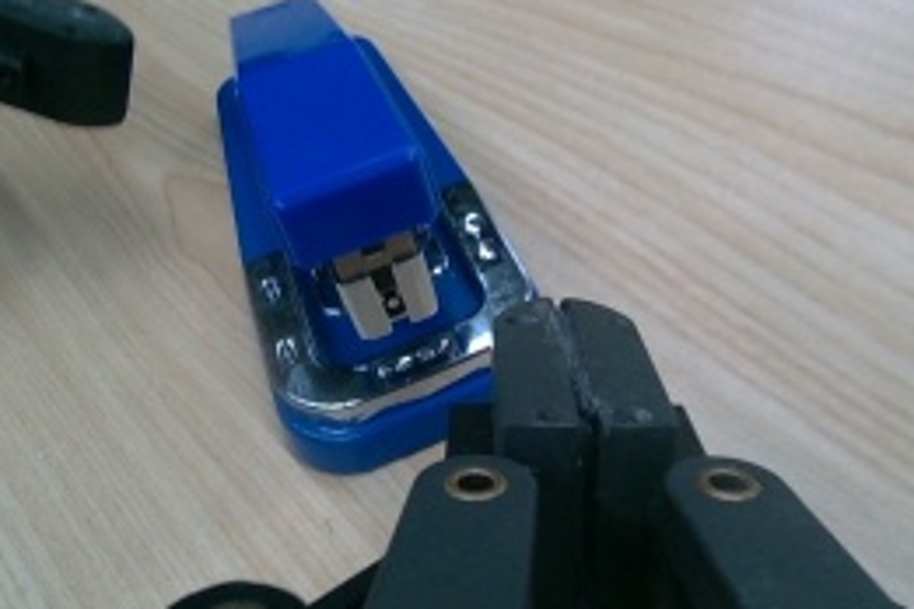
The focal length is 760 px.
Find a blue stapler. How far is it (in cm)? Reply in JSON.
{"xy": [386, 278], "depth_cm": 12.8}
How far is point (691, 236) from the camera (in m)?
0.173
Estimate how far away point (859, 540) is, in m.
0.127
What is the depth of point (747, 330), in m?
0.155
